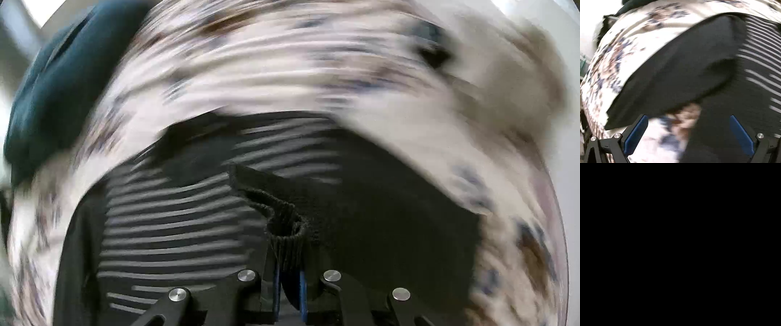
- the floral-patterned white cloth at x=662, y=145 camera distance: 6.5in
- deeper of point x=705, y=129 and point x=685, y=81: point x=685, y=81
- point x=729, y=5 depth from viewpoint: 10.1in
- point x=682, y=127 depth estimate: 6.7in
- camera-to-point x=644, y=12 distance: 15.3in
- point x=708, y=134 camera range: 6.0in
